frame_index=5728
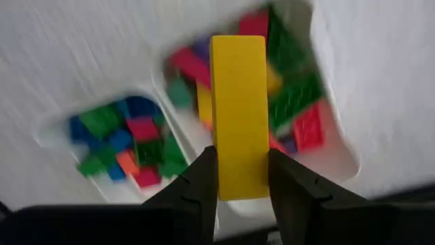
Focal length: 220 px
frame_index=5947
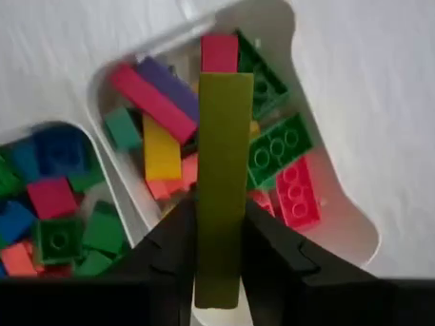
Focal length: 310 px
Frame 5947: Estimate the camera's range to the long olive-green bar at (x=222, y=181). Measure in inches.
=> 3.5
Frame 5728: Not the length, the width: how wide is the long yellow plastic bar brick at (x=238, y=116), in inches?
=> 1.0
